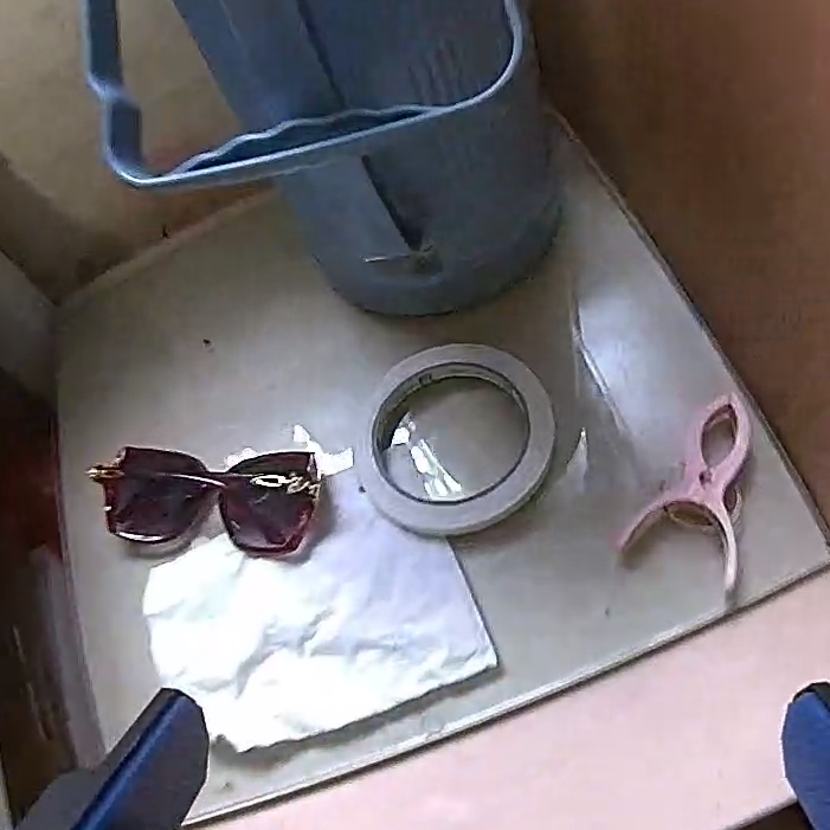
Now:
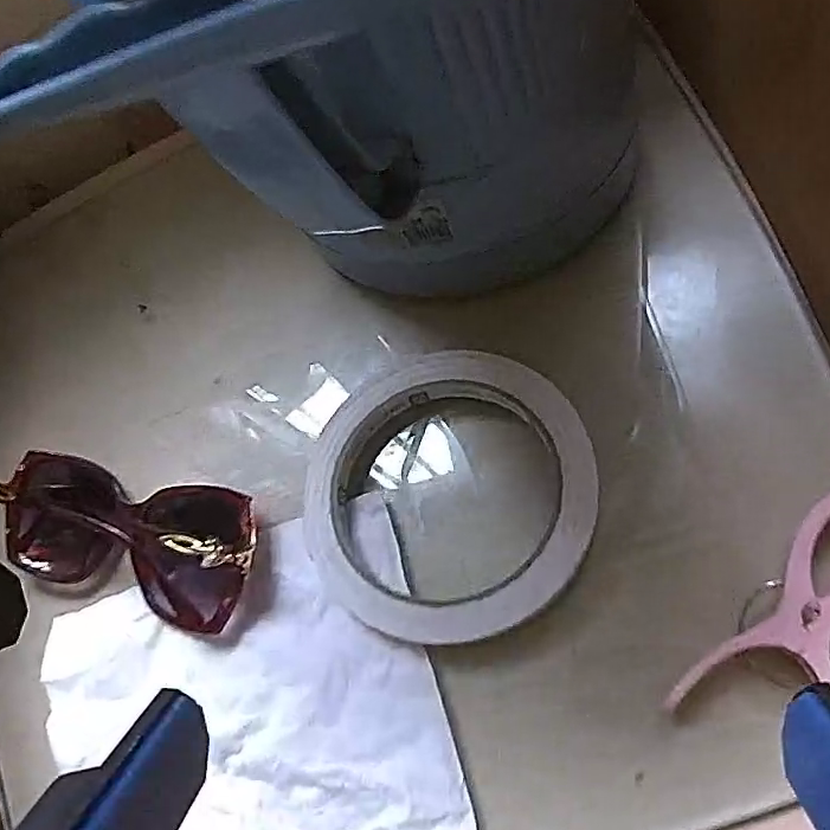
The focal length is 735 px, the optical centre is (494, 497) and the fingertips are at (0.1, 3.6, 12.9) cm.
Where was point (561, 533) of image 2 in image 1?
[531, 450]
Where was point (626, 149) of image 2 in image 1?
[552, 199]
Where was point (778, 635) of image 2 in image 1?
[685, 492]
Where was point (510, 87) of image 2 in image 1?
[478, 163]
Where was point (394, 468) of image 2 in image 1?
[413, 425]
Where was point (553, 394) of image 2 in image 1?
[517, 365]
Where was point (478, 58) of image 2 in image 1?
[460, 147]
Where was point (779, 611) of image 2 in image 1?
[684, 478]
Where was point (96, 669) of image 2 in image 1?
[192, 599]
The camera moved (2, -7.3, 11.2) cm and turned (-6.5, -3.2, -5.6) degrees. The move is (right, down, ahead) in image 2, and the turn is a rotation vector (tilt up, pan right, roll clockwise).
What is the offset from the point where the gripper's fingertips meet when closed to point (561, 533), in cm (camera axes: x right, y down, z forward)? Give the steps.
Same point in image 1: (531, 450)
Lens distortion: small
Corrected for the turn = (531, 450) rotated by (6.5, 3.2, 5.6) degrees = (582, 371)
Parallax in y = 371 − 533 = -162 px
Pixels from centre = 371 − 497 = -126 px
Depth = (focal length × move down − pixels from centre × move ahead) / parallax = (735 × (-7.3) − (-126) × 11.2) / (-162) = (-5365.5 − (-1411.2)) / (-162) = -3954.3 / (-162) = 24.4 cm
Right of the camera = (x − centre x) × depth / focal length = (561 − 494) × 24.4 / 735 = 2.2 cm
Down from the camera = (y − centre y) × depth / focal length = (533 − 497) × 24.4 / 735 = 1.2 cm
Offset = (right, down, depth) − fingertips = (2.2, 1.2, 24.4) − (0.1, 3.6, 12.9) = (2.1, -2.4, 11.5) cm
Would closing now pinch that exact spot? no
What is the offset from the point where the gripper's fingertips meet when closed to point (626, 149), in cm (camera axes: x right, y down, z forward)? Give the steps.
Same point in image 1: (552, 199)
Lens distortion: too large to triangulate
Estimated depth ≈ 25.0 cm
Right of the camera ≈ 5.0 cm
Down from the camera ≈ -13.0 cm
Offset = (right, down, depth) − fingertips = (5.0, -13.0, 25.0) − (0.1, 3.6, 12.9) = (4.9, -16.6, 12.1) cm
Would closing now pinch that exact spot? no
